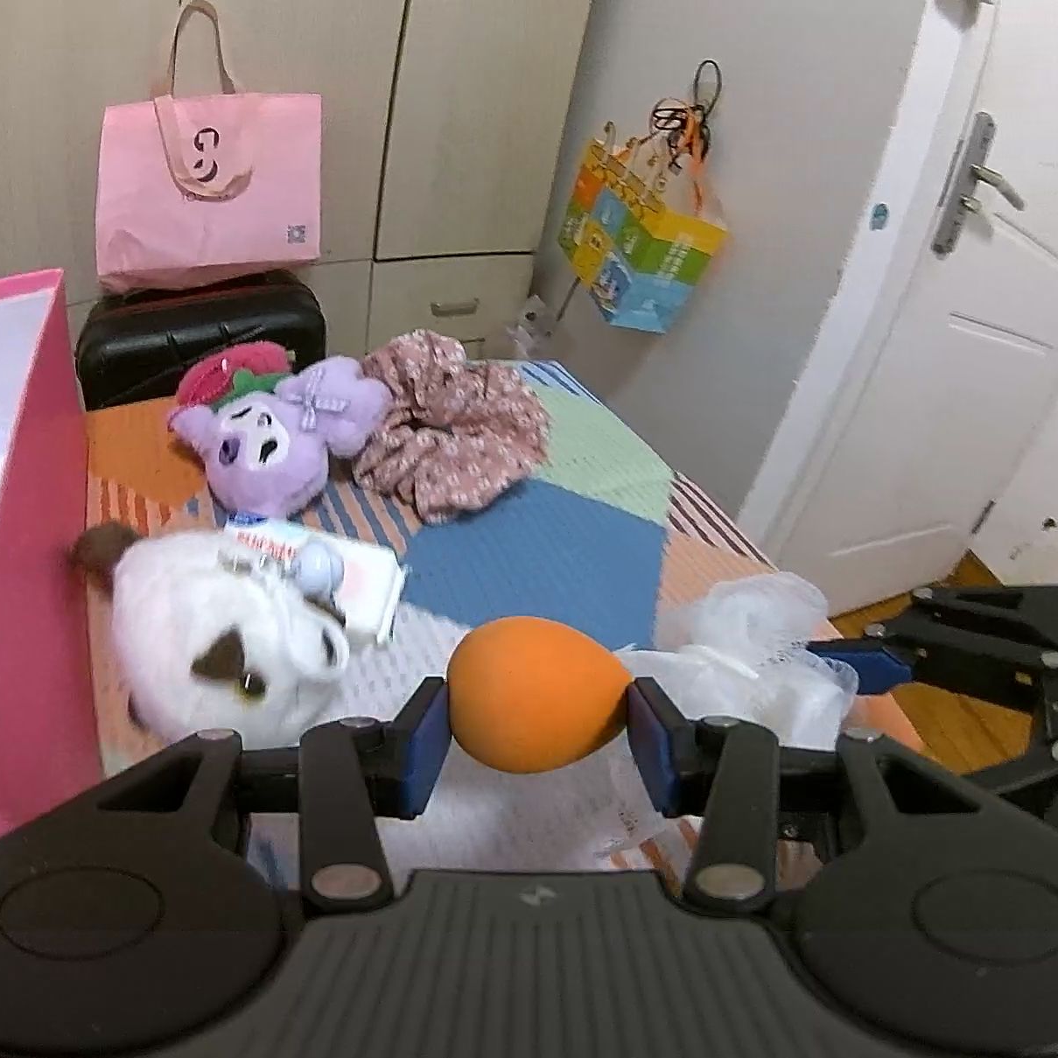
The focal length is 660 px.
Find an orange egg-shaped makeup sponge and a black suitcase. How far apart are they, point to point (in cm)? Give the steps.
Orange egg-shaped makeup sponge: at (533, 689), depth ~ 14.4 cm
Black suitcase: at (139, 341), depth ~ 68.2 cm
Offset across the image ~ 56.5 cm
Depth offset = 68.2 - 14.4 = 53.8 cm
Total distance = sqrt(offset across the image**2 + depth offset**2) = sqrt(56.5**2 + 53.8**2) = 78.0 cm
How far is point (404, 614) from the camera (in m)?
0.273
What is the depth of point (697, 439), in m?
0.945
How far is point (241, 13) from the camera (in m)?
0.607
